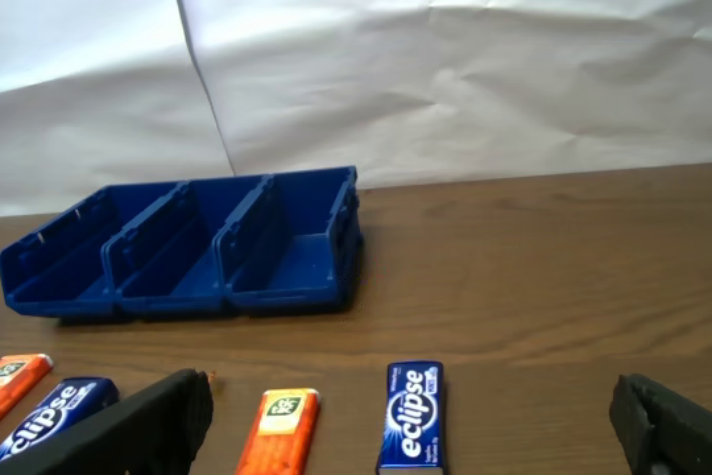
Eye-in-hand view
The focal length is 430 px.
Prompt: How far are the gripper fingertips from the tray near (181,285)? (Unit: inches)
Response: 16.7

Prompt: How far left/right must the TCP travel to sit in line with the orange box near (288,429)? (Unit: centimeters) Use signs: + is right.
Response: -8.3

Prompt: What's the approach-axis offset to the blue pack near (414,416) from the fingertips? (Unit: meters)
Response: 0.109

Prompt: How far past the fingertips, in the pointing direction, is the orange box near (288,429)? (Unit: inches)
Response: 4.3

